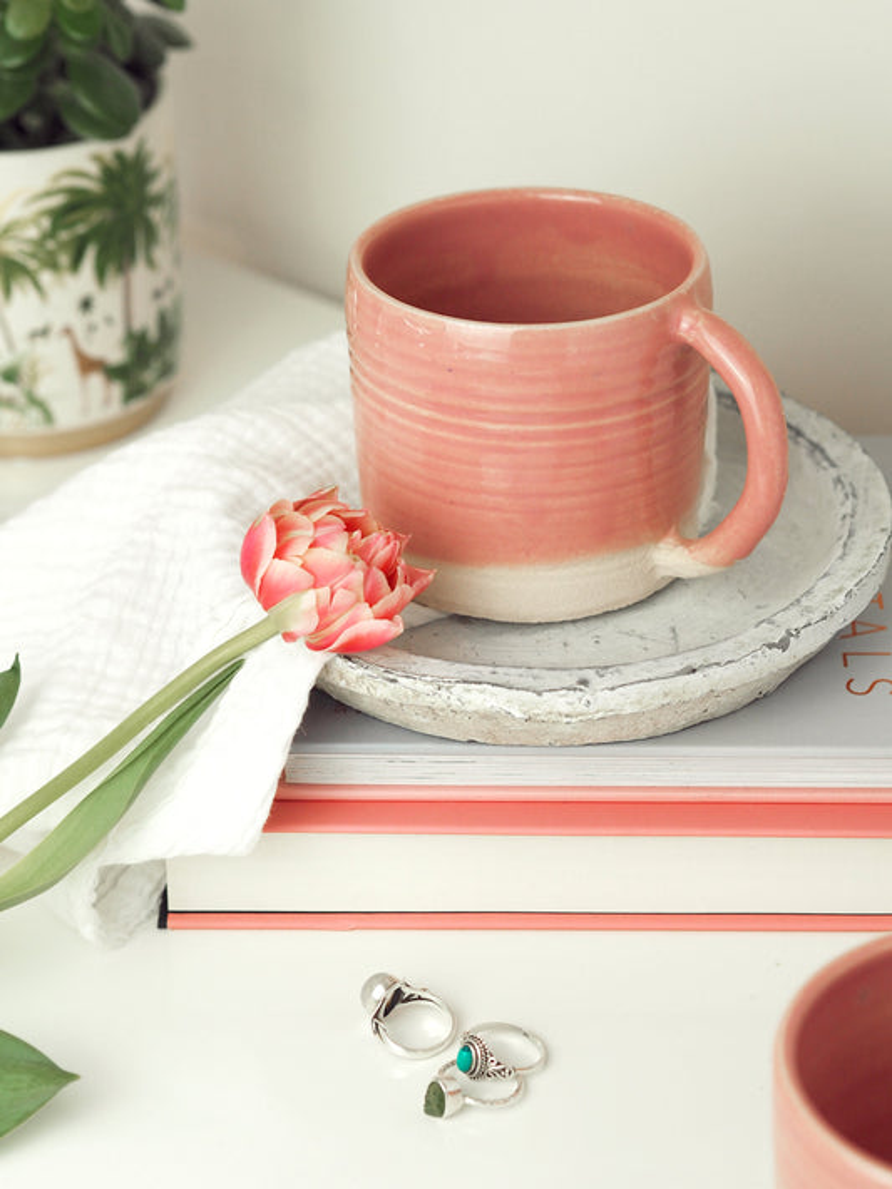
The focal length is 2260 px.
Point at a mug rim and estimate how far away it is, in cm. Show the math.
Pixel: (531, 193)
Endpoints: (350, 253), (705, 253)
Span in pixels = 705 - 350 = 355 px
True span ≈ 8.9 cm
Distance = focal length * true span / span in pixels = 2260 * 8.9 / 355 = 56.7 cm
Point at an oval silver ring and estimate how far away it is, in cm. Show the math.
Pixel: (397, 999)
Endpoints: (363, 984), (449, 1044)
Span in pixels = sqrt((449 - 363)^2 + (1044 - 984)^2) = 105 px
True span ≈ 2.5 cm
Distance = focal length * true span / span in pixels = 2260 * 2.5 / 105 = 53.8 cm
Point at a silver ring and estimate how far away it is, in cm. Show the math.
Pixel: (461, 1097)
Endpoints: (425, 1096), (522, 1092)
Span in pixels = sqrt((522 - 425)^2 + (1096 - 1092)^2) = 97 px
True span ≈ 2.2 cm
Distance = focal length * true span / span in pixels = 2260 * 2.2 / 97 = 51.3 cm
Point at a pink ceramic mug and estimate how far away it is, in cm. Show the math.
Pixel: (548, 400)
Endpoints: (414, 206), (675, 577)
Span in pixels = sqrt((675 - 414)^2 + (577 - 206)^2) = 454 px
True span ≈ 11.1 cm
Distance = focal length * true span / span in pixels = 2260 * 11.1 / 454 = 55.3 cm
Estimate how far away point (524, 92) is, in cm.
76.6
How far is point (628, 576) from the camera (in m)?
0.562
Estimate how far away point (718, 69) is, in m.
0.712
